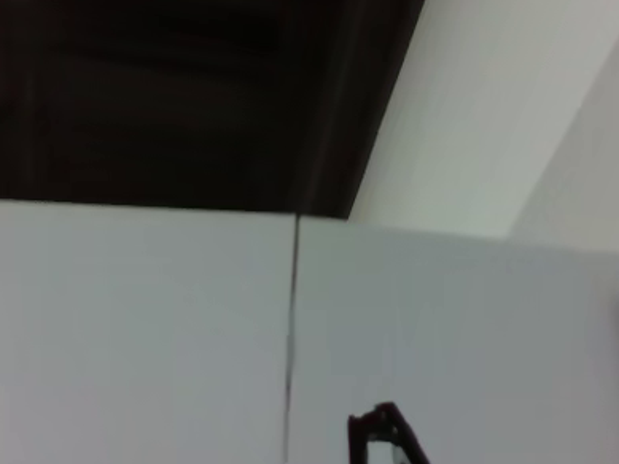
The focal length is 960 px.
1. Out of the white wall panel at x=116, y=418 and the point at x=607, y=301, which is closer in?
white wall panel at x=116, y=418
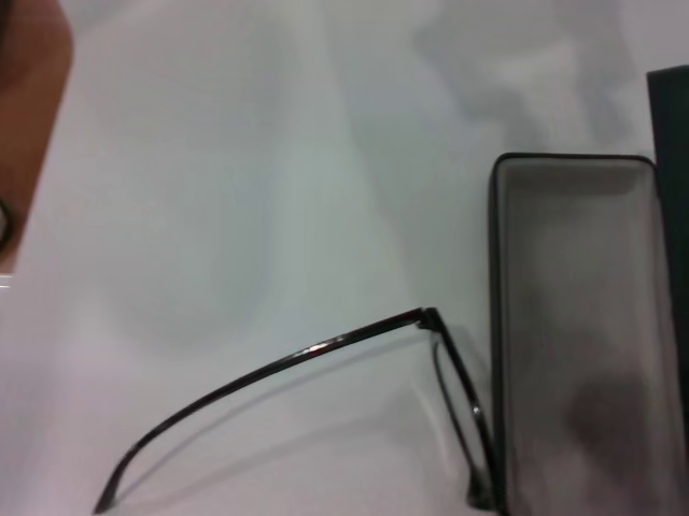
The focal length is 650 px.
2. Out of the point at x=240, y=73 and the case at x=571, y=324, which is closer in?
case at x=571, y=324
